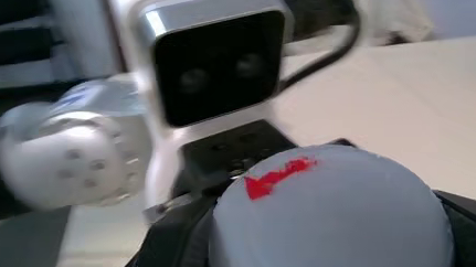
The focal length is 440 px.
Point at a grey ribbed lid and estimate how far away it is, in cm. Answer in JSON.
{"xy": [332, 255], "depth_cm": 7.9}
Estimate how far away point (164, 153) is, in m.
0.163
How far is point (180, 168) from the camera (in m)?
0.158
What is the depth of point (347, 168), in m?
0.093
